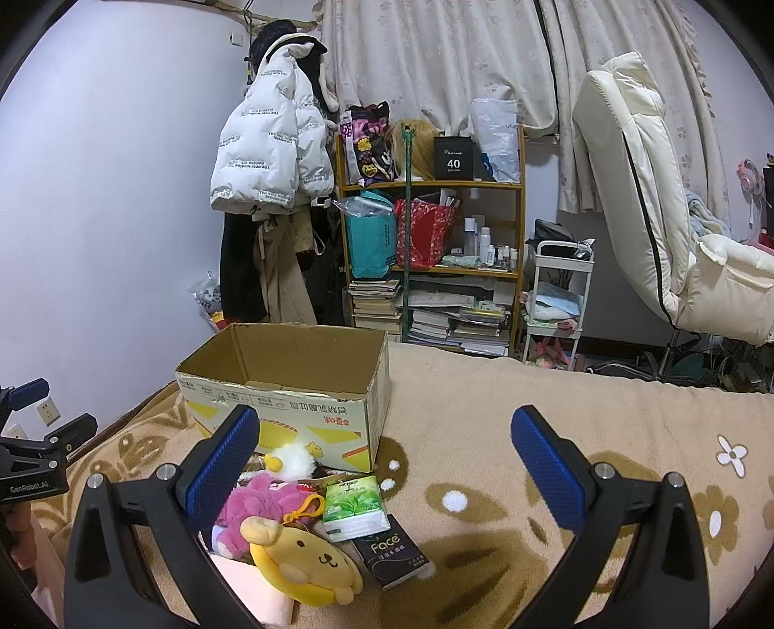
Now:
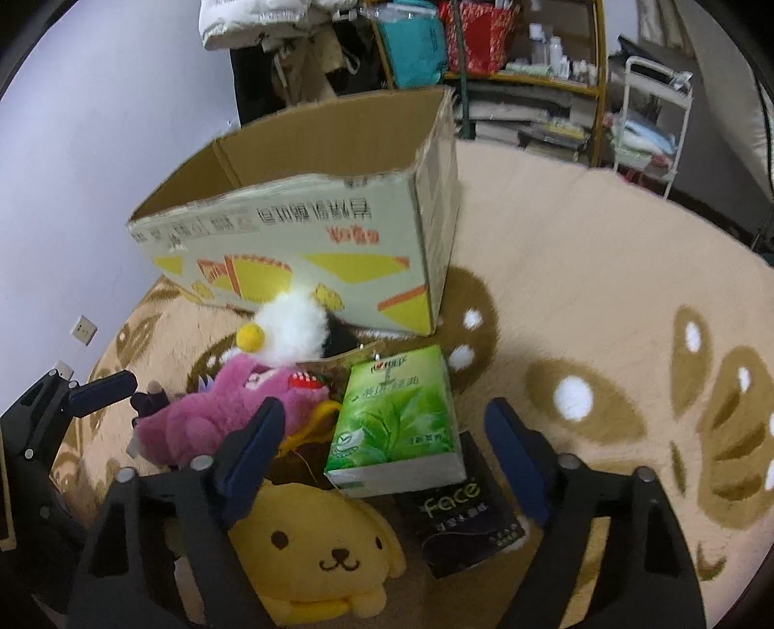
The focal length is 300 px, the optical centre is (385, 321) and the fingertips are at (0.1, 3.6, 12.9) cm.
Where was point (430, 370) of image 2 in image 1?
[371, 484]
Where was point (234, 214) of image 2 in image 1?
[275, 400]
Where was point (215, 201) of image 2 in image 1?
[266, 391]
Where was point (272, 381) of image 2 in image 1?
[287, 487]
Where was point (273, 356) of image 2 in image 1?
[285, 476]
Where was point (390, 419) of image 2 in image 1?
[353, 501]
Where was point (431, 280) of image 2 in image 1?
[370, 443]
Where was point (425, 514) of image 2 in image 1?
[372, 551]
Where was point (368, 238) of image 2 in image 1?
[343, 423]
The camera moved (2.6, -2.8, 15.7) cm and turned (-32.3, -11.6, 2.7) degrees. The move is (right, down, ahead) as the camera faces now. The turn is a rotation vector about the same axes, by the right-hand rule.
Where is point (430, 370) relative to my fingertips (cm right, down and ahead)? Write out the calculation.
In image 1: (371, 484)
Lens distortion: too large to triangulate
Estimated depth: about 14.1 cm
Right of the camera = (x - centre x) * depth / focal length = (430 - 385) * 14.1 / 300 = 2.1 cm
Down from the camera = (y - centre y) * depth / focal length = (370 - 321) * 14.1 / 300 = 2.3 cm
Offset = (right, down, depth) - fingertips = (2.1, 2.3, 14.1) - (0.1, 3.6, 12.9) = (2.0, -1.3, 1.2) cm
If I closed now, would that point be between the fingertips? maybe
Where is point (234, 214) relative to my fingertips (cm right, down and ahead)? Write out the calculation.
In image 1: (275, 400)
Lens distortion: too large to triangulate
Estimated depth: about 12.7 cm
Right of the camera: about -7.4 cm
Down from the camera: about -5.3 cm
Offset = (right, down, depth) - fingertips = (-7.4, -5.3, 12.7) - (0.1, 3.6, 12.9) = (-7.5, -8.9, -0.2) cm
If I closed now, would that point be between the fingertips? no
